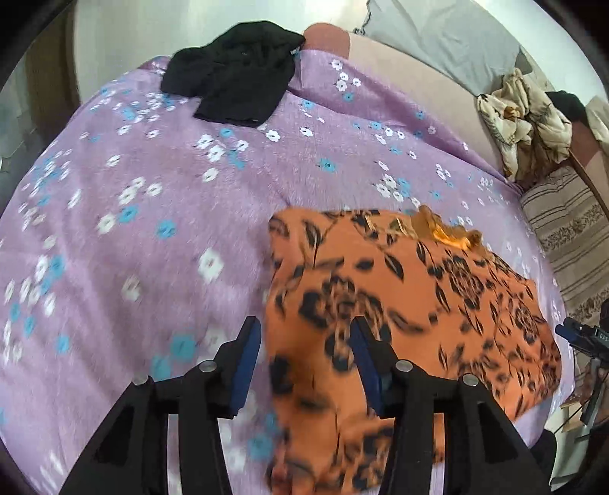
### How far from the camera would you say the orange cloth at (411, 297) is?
Around 7.7 inches.

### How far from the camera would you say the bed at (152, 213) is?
Around 7.8 inches.

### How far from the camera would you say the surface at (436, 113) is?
Around 16.3 inches.

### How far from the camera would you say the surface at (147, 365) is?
Around 5.2 inches.

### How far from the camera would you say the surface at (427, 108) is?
Around 16.1 inches.

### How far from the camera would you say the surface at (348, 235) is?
Around 8.0 inches.

